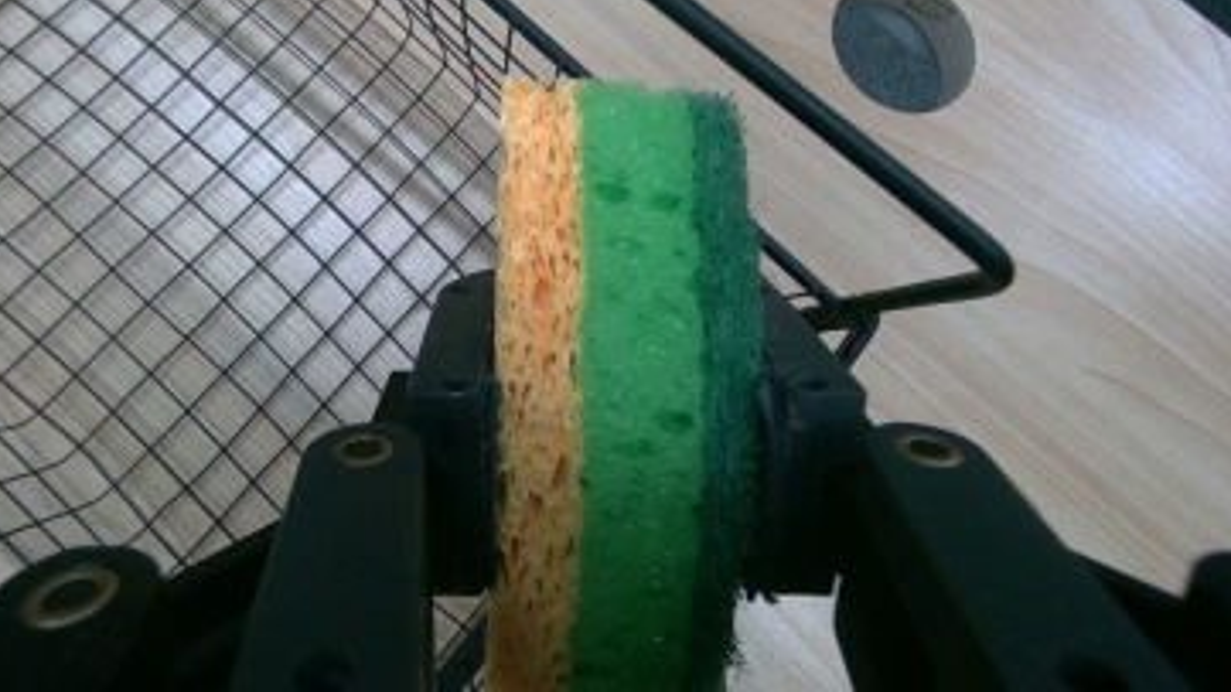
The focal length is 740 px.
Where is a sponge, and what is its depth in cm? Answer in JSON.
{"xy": [629, 342], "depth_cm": 7.6}
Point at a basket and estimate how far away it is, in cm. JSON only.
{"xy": [158, 189], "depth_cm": 19.9}
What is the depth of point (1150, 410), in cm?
22.3
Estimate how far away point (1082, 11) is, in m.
0.249
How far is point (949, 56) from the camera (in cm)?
24.8
